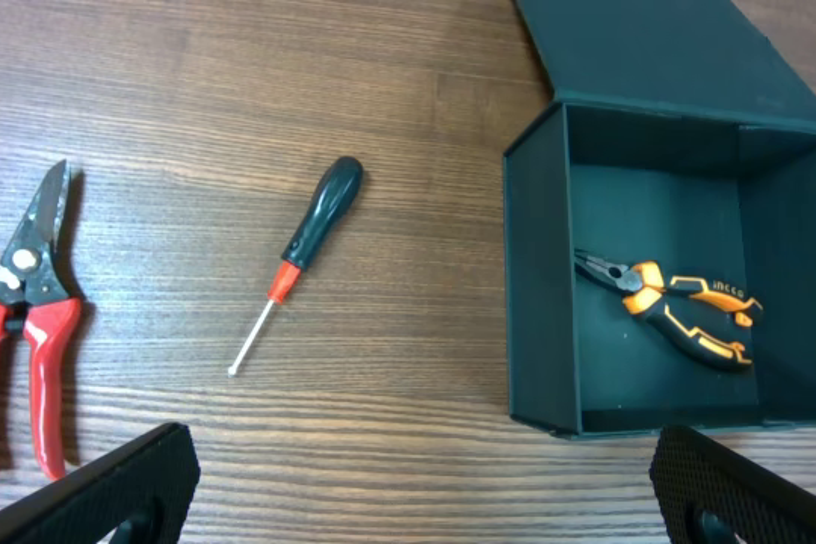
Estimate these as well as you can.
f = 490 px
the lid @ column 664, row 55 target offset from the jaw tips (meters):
right by 0.152, then up by 0.060, then forward by 0.272
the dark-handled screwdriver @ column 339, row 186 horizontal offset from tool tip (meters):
left by 0.053
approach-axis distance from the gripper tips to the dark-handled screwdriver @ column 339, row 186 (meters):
0.216
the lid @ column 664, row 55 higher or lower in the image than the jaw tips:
higher
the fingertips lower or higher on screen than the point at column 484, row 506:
higher
